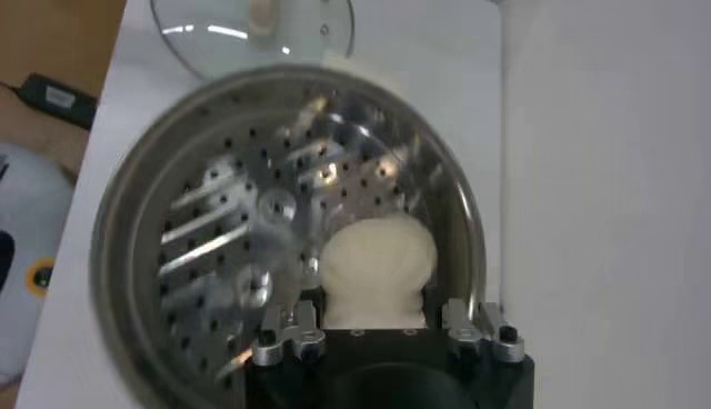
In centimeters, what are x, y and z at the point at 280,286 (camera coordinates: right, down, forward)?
(-7.0, 6.7, 33.0)

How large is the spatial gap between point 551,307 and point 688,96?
292mm

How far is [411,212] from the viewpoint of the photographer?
36.9 centimetres

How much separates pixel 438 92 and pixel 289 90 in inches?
14.33

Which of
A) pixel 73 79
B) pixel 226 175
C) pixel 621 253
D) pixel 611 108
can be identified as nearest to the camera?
pixel 226 175

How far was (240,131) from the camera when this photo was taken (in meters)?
0.344

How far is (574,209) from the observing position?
0.498 m

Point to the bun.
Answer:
(378,261)

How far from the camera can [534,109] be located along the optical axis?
59.5cm

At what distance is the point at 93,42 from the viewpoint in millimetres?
1121

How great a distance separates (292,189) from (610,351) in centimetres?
40.4

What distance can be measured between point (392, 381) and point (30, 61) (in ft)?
4.685

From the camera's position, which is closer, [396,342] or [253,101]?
[396,342]

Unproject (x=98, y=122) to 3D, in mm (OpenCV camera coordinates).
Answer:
(-319, -108, 444)

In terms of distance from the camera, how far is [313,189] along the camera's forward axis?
0.357 metres

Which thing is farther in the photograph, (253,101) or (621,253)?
(621,253)

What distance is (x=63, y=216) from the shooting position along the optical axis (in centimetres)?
84.2

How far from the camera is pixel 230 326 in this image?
30.9cm
